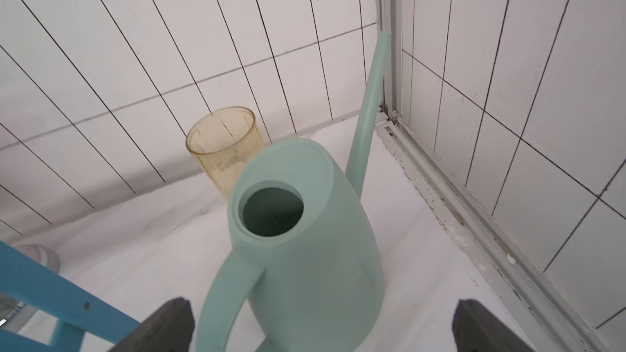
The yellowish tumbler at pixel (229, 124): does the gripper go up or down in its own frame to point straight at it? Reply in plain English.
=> Go down.
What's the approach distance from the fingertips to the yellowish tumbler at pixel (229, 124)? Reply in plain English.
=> Around 27.3cm forward.
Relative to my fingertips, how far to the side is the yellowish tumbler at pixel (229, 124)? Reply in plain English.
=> It comes to 12.8cm left.
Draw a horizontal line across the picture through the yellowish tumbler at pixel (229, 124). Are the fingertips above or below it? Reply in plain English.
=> In the picture, the fingertips are below the yellowish tumbler at pixel (229, 124).
